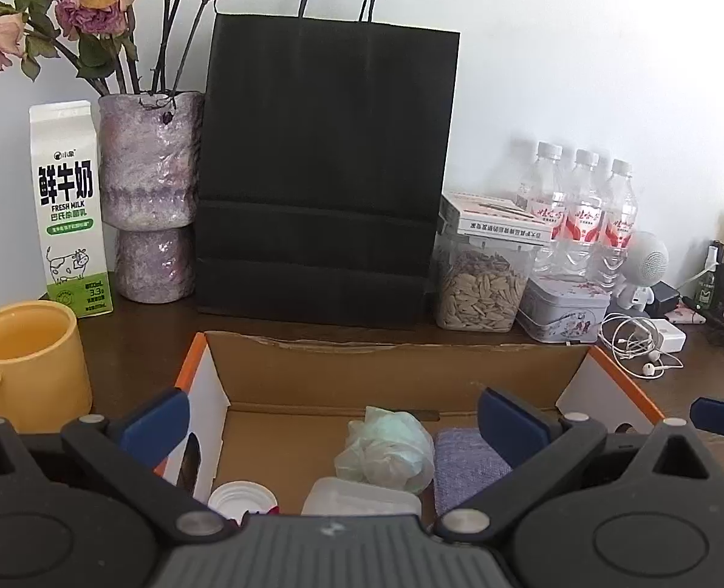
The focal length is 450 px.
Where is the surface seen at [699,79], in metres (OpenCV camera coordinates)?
(0.551, -0.335, 0.516)

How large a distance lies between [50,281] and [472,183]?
518mm

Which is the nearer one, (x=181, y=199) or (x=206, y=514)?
(x=206, y=514)

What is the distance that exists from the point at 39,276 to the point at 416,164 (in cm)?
56.7

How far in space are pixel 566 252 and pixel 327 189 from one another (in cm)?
33.1

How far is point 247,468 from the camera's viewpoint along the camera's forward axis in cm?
28.7

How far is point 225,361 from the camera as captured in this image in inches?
12.65

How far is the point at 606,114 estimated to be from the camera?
538mm

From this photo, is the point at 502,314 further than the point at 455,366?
Yes

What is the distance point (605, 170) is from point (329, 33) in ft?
1.343

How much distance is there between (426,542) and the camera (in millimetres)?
56

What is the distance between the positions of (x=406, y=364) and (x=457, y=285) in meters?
0.178

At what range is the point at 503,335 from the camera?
52.1cm

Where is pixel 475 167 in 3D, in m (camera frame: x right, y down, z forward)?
(0.149, -0.162, 0.561)

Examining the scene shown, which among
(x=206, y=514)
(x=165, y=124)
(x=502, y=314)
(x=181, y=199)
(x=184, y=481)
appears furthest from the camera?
(x=502, y=314)

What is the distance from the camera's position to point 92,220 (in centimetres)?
40.0

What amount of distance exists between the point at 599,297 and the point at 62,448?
0.555 m

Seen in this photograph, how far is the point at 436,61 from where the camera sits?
0.397m

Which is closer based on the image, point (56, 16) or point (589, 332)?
point (56, 16)

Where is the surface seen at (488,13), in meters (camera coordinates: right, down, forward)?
(0.165, -0.350, 0.477)

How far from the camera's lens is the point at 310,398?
34.4 cm

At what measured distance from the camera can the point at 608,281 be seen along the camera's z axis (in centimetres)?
59.0

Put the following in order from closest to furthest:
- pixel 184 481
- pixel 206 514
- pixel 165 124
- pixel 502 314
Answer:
pixel 206 514 → pixel 184 481 → pixel 165 124 → pixel 502 314
